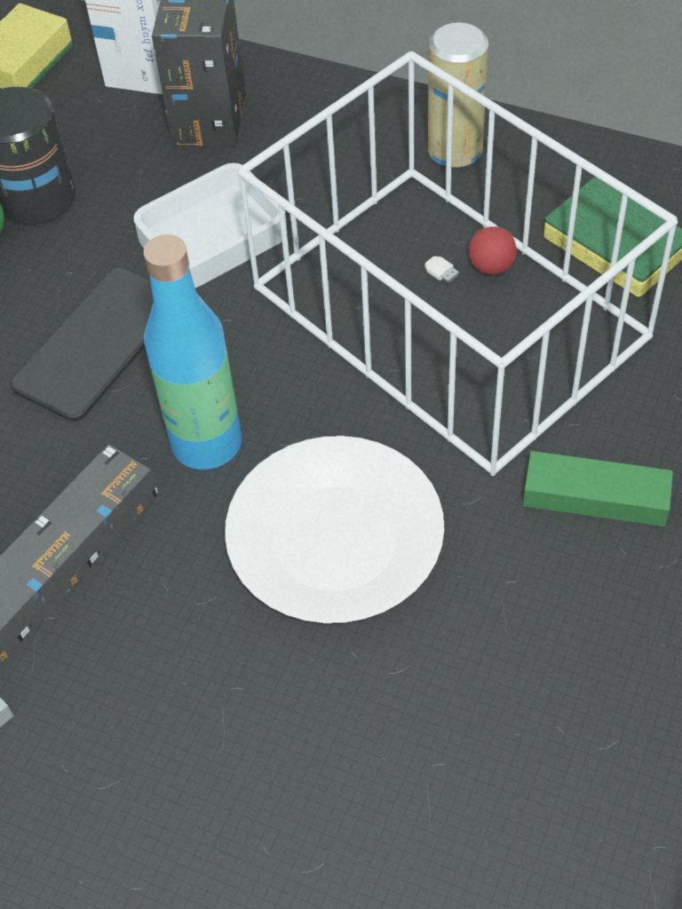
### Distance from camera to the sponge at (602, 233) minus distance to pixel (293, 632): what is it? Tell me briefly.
Roughly 0.19 m farther from the camera.

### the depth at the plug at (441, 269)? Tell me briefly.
The plug at (441, 269) sits about 1.25 m away.

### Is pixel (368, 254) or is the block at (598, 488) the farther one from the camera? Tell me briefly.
Pixel (368, 254) is farther.

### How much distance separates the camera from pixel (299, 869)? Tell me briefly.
Roughly 0.95 m from the viewpoint.

